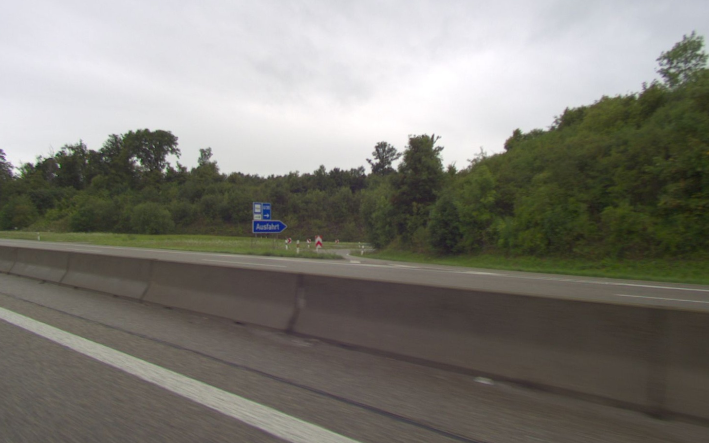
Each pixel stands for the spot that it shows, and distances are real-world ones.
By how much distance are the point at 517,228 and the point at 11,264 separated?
2779 cm

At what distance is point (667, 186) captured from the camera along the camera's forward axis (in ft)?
82.8

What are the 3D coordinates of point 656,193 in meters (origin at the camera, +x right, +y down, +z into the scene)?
(16.38, -1.53, 27.86)

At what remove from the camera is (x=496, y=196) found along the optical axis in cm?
3458

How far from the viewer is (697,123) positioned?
25.0 m

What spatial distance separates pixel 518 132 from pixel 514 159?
9357 millimetres

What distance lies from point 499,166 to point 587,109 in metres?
8.64

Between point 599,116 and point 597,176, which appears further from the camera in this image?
point 599,116

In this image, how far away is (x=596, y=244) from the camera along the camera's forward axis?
27424 millimetres

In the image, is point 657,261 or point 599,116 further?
point 599,116

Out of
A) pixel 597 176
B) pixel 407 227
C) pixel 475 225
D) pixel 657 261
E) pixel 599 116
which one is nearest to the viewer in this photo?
pixel 657 261

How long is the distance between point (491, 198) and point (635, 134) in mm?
9182

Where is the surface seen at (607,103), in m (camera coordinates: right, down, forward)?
(19.11, -8.72, 38.34)

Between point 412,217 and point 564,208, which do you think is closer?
point 564,208

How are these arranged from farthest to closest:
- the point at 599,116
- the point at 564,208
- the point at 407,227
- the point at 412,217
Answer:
the point at 407,227 → the point at 412,217 → the point at 599,116 → the point at 564,208

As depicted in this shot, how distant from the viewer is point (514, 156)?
4127cm

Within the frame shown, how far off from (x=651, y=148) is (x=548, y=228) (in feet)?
22.4

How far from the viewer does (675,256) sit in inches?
975

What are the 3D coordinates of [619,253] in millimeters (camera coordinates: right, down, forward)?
(13626, 1618, 26330)

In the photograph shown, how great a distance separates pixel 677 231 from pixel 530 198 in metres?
8.44

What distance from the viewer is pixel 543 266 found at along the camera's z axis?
1131 inches

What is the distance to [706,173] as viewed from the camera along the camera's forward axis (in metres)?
26.1

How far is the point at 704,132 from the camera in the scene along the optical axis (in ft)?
79.7
